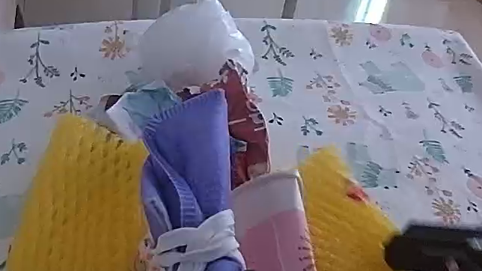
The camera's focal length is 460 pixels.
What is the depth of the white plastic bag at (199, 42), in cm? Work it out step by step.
True size: about 5.8 cm
Opposite edges: (141, 60), (239, 31)
Size in the image = sqrt((239 - 141)^2 + (60 - 31)^2) = 102 px
Depth = focal length * true size / size in the image = 460 * 5.8 / 102 = 26.2 cm
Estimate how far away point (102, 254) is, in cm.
17.8
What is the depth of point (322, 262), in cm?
20.0
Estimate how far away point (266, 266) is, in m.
0.163
